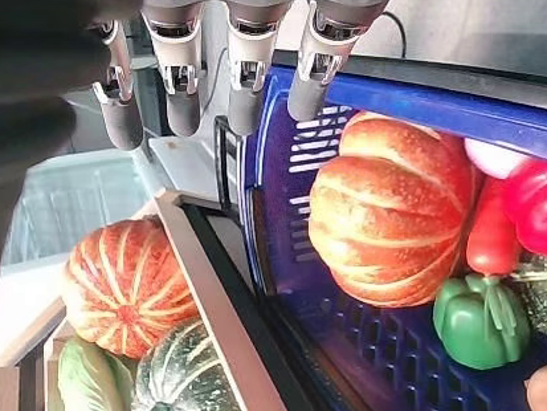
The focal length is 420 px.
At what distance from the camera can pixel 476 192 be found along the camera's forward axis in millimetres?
414

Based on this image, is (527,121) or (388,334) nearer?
(527,121)

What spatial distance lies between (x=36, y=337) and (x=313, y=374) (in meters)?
0.558

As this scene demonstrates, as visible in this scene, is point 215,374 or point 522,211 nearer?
point 522,211

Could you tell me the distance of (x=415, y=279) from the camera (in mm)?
422

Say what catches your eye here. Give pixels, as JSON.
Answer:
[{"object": "green pepper", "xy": [481, 318]}, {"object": "orange pumpkin", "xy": [394, 212]}]

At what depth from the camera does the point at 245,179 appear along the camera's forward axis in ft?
1.669

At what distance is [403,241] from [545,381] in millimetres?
153

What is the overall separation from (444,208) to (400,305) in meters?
0.114

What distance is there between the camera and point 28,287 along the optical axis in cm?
84.8

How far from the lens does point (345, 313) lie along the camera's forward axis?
0.503 metres

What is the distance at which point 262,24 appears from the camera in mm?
130

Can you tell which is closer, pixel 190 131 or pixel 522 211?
pixel 190 131

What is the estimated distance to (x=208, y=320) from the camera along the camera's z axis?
1.510 ft

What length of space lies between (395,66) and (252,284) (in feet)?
1.199

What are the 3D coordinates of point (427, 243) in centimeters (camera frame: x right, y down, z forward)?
(14.0, 3.6, 40.5)

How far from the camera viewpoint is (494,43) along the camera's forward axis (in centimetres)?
58.8

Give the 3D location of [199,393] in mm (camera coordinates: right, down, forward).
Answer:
(-78, 200, 427)
